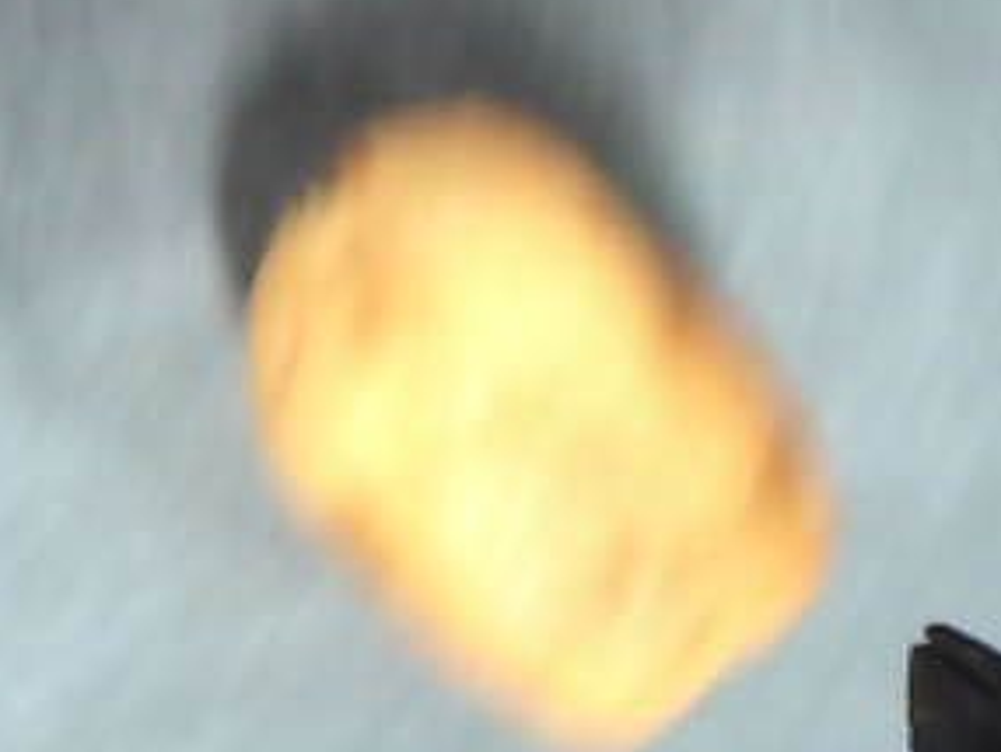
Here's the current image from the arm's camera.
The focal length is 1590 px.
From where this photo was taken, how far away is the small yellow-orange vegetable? It's 0.187 metres away.
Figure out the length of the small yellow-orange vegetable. Looks like 0.081 metres.
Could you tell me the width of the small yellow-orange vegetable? About 0.055 metres across.
